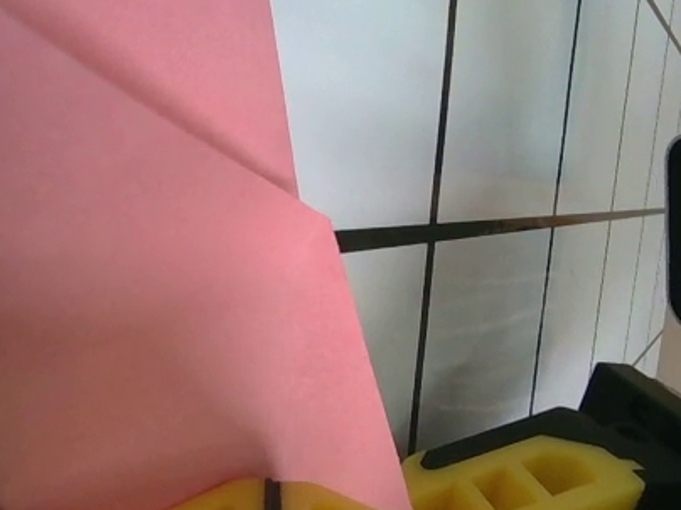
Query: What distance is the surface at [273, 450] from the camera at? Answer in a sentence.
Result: The distance from the camera to the surface at [273, 450] comes out to 91 millimetres.
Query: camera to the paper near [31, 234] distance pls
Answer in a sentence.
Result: In camera coordinates, the paper near [31, 234] has a depth of 60 millimetres.
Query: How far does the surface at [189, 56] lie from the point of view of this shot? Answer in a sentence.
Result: Measured from the camera, the surface at [189, 56] is 78 millimetres away.
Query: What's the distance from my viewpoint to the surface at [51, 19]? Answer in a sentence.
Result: The distance from the camera to the surface at [51, 19] is 61 millimetres.
